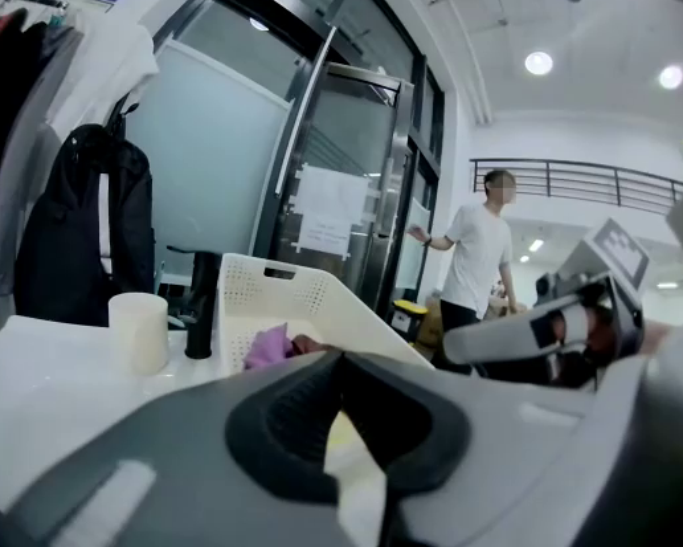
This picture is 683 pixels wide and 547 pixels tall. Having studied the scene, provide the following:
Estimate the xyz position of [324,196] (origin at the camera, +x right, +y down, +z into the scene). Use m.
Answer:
(-0.122, -0.568, 1.402)

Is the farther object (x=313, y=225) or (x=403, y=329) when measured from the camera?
(x=403, y=329)

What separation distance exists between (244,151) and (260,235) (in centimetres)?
50.7

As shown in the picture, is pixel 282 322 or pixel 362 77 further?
pixel 362 77

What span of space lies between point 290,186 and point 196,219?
1.964 feet

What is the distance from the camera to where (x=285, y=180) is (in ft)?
3.583

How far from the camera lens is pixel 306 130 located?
3.669ft

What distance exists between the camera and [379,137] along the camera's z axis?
1.628m

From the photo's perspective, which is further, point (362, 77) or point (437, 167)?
point (437, 167)

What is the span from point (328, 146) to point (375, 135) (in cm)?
60.4

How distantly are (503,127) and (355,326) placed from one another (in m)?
5.514

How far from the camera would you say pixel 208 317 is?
28.3 centimetres

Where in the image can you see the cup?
(140, 330)

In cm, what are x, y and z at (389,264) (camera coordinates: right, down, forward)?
(58.7, -10.8, 238.6)

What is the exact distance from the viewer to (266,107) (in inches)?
37.55

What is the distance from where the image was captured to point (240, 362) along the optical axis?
0.306 meters

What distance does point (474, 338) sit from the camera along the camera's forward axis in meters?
0.125

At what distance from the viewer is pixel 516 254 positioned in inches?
159.12
